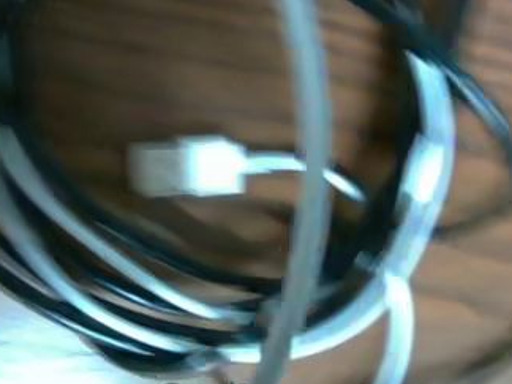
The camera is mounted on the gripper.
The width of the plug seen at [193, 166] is 1.5 centimeters.
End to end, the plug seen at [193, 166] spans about 3.1 centimeters.
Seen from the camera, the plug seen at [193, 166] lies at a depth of 13.2 centimeters.
